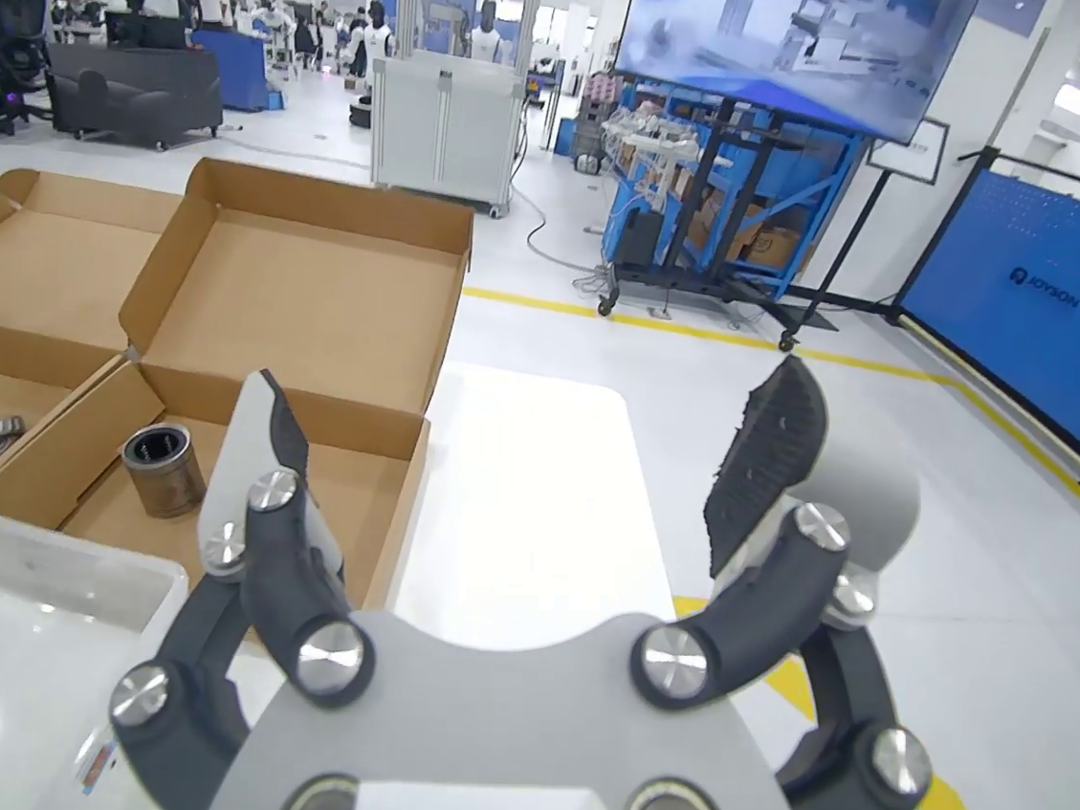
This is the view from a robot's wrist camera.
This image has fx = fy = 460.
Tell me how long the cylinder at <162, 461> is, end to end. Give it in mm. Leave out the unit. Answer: 86
